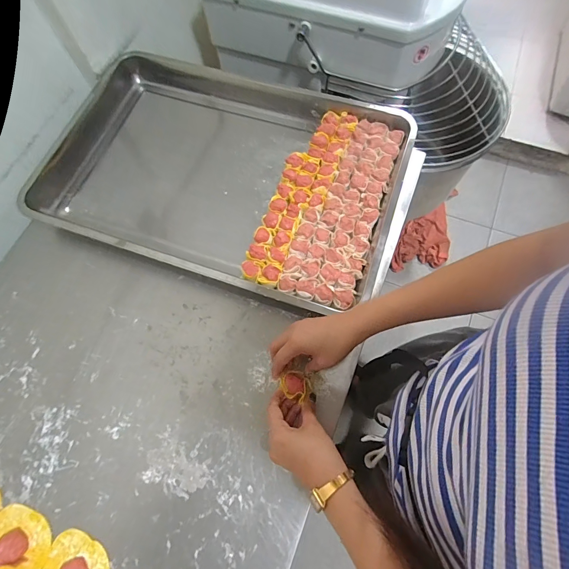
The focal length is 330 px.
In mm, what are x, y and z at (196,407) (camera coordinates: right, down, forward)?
(-124, 173, 465)

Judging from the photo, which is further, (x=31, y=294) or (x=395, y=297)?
(x=31, y=294)

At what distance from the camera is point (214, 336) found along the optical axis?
0.501 metres

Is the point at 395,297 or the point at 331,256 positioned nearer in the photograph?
the point at 395,297

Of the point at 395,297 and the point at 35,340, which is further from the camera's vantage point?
the point at 35,340

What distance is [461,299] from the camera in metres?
0.355

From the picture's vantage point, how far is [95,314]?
52.0 centimetres

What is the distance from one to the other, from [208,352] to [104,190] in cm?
36.8

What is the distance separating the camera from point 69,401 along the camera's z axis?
1.555 ft

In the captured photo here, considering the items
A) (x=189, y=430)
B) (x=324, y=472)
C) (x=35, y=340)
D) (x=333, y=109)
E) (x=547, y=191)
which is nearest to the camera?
(x=324, y=472)

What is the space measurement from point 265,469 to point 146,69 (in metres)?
0.761

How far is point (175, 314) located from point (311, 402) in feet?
0.811

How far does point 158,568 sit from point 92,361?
0.927ft

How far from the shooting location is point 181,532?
414 mm

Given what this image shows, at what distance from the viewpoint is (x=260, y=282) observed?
499mm

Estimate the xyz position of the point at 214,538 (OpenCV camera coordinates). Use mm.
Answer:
(-88, 317, 411)

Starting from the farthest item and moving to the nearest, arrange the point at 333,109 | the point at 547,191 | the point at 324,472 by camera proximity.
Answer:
1. the point at 547,191
2. the point at 333,109
3. the point at 324,472

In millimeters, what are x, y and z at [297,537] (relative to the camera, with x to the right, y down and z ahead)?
(16, 315, 410)

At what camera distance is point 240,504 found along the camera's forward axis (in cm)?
42.3

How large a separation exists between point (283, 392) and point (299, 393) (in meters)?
0.022

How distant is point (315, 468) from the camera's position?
1.185 feet

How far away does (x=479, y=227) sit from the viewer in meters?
1.441

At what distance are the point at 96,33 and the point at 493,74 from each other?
964mm
